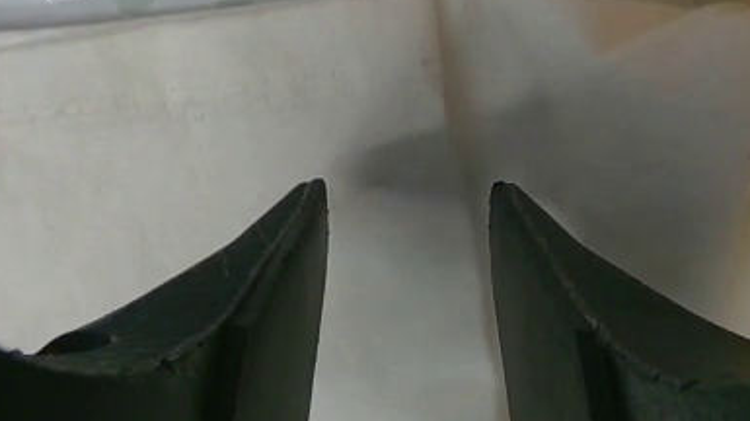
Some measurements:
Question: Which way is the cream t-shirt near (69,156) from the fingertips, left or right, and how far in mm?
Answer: 86 to the left

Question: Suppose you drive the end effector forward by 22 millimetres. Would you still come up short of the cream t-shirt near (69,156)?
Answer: yes

